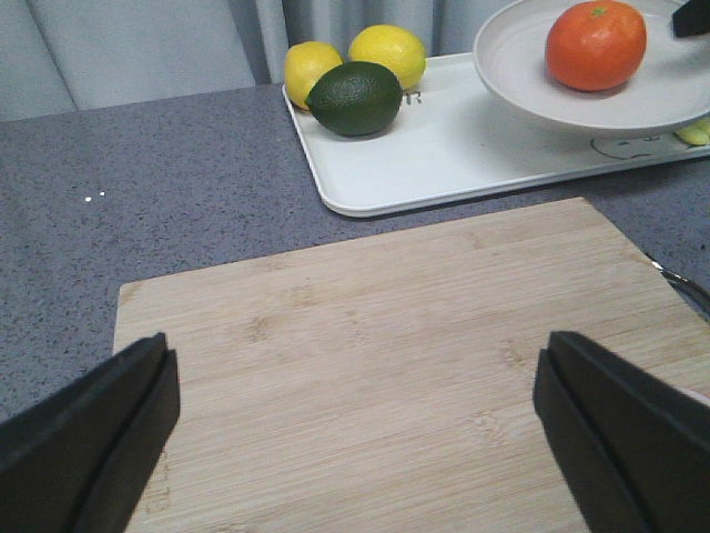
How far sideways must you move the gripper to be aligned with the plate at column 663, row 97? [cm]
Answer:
Probably 23 cm to the right.
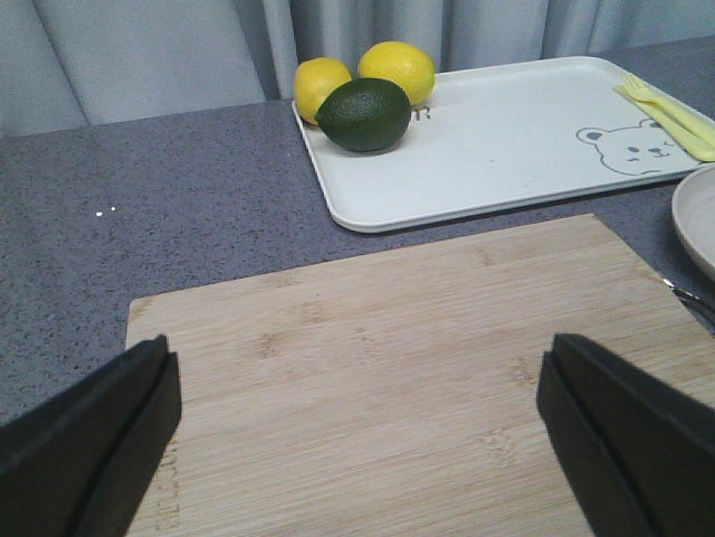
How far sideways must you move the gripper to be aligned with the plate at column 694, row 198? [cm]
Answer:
Probably 26 cm to the right.
